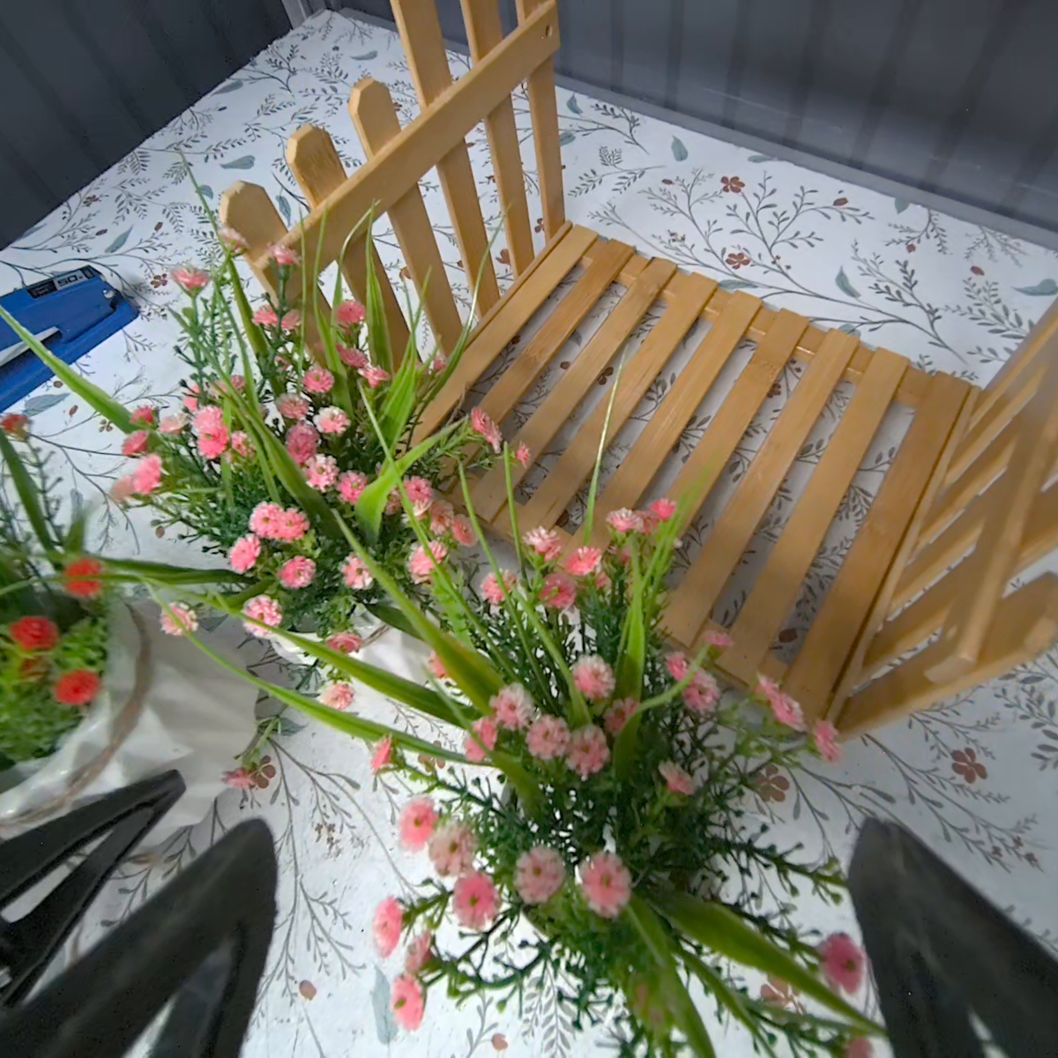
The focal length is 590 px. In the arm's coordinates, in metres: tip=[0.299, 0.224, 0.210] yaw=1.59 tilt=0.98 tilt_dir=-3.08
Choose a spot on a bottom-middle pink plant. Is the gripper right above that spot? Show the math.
Bottom-middle pink plant: at (550, 733)
Going straight down, the gripper lands at: (590, 865)
Offset right in the picture ≈ -0.010 m
Offset up in the picture ≈ 0.026 m
Picture right, in the arm's axes = (cos(yaw), sin(yaw)) = (cos(1.59), sin(1.59)) = (-0.019, 1.000)
Picture up, in the arm's axes = (-sin(yaw), cos(yaw)) = (-1.000, -0.019)
Move = offset right × picture right + offset up × picture up = -0.010 × (-0.019, 1.000) + 0.026 × (-1.000, -0.019) = (-0.026, -0.010) m
Target = tip + move = (0.299, 0.224) + (-0.026, -0.010) = (0.273, 0.214) m
Length of the move = √((-0.026)² + (-0.010)²) = 0.028 m
Lined up (within 0.02 m)? 0.028 ≥ 0.02, so no
